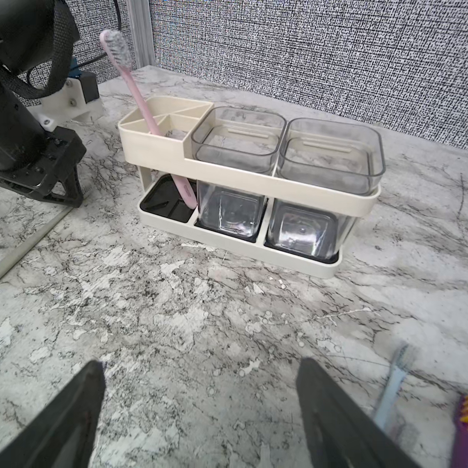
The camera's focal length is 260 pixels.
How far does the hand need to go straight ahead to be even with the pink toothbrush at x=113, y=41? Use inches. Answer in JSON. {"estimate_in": 5.9}
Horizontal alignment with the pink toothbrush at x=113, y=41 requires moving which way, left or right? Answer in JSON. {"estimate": "left"}
